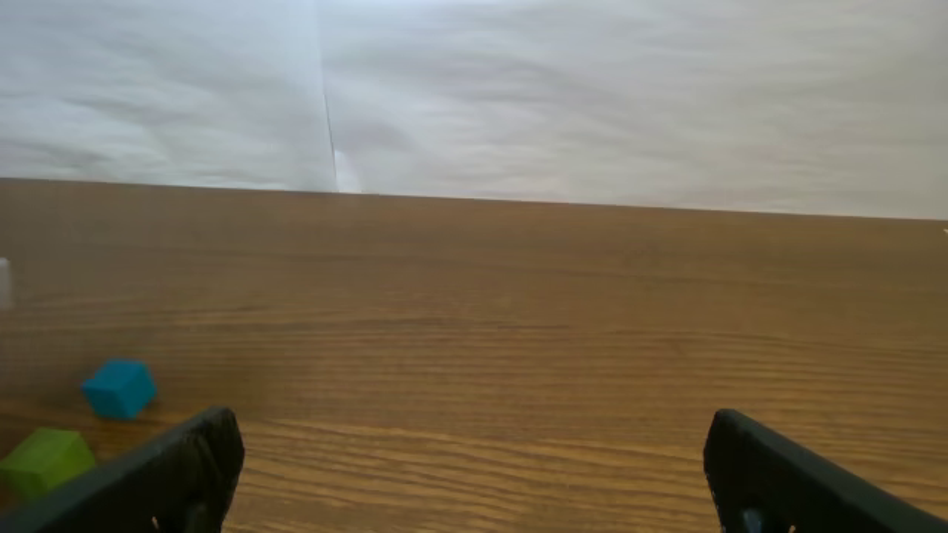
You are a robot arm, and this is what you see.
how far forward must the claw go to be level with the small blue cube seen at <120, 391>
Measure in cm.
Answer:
about 15.7 cm
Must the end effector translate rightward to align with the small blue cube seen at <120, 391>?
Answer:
no
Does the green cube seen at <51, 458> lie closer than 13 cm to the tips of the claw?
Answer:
no
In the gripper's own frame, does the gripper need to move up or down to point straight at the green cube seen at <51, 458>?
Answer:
down
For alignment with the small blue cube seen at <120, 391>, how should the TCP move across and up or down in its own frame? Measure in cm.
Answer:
left 22.7 cm, then down 13.9 cm
